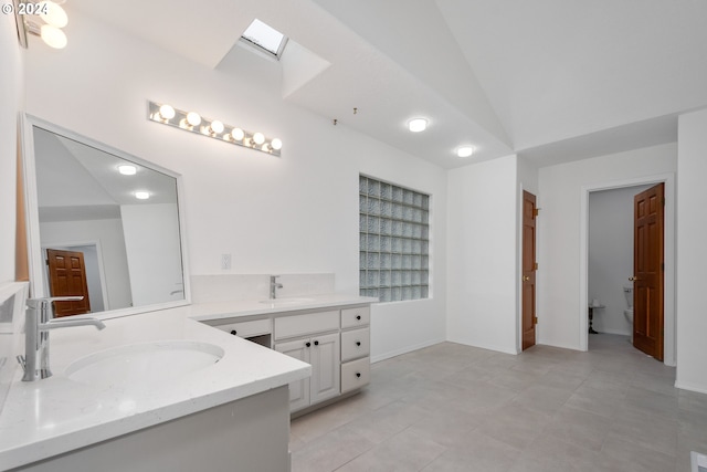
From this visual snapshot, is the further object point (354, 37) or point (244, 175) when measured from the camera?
point (244, 175)

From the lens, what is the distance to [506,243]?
394 centimetres

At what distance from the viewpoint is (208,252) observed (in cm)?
226

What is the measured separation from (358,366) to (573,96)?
3.15 meters

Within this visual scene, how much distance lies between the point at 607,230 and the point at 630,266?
645mm

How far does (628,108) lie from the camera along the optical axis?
3.02m

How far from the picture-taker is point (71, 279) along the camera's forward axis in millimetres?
1320

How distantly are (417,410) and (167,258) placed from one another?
1.93 metres

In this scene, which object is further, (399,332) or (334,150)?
(399,332)

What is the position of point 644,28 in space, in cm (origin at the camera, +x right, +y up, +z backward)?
(225, 160, -256)

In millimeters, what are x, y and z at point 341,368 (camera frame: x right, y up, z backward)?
(-84, -960, -2398)

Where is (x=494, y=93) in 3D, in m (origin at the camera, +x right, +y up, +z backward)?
(1.40, 1.42, -3.30)

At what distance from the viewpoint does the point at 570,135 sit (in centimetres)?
339

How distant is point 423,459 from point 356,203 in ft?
7.18

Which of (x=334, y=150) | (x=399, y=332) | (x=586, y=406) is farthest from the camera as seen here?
(x=399, y=332)

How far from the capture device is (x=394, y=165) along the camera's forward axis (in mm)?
3768

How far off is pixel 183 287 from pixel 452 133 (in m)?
2.79

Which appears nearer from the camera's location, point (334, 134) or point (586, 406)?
point (586, 406)

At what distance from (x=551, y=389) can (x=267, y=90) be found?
337 cm

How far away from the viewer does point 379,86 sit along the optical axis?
2492 mm

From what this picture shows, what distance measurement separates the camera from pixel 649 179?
144 inches

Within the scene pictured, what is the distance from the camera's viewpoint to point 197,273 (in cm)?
220

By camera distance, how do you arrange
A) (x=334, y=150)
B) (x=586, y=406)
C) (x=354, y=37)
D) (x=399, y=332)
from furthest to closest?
(x=399, y=332), (x=334, y=150), (x=586, y=406), (x=354, y=37)
